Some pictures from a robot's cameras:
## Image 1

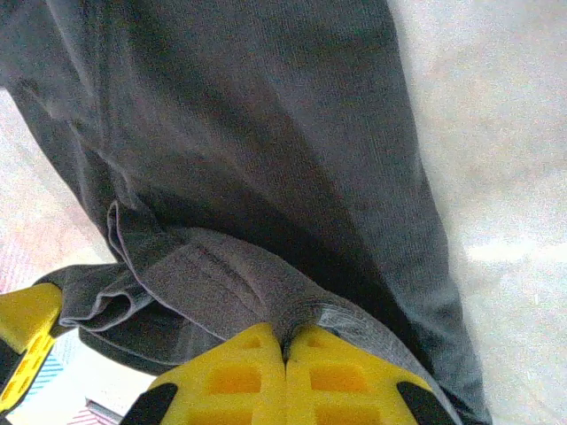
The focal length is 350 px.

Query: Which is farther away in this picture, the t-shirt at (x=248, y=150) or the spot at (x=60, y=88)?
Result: the spot at (x=60, y=88)
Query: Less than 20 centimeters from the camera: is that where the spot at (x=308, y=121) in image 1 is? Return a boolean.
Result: true
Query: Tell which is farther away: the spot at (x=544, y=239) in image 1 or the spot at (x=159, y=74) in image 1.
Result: the spot at (x=159, y=74) in image 1
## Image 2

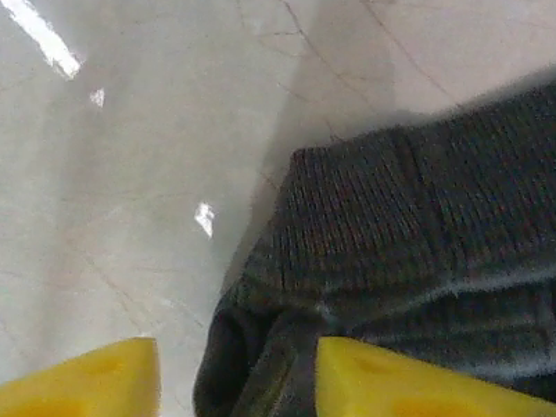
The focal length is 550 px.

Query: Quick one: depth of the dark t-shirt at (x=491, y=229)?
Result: about 8.9 centimeters
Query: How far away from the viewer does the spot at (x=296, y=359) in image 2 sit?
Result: about 9.6 centimeters
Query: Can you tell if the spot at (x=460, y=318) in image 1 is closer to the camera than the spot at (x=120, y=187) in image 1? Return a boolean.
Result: true
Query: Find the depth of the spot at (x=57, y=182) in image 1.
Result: about 25.9 centimeters
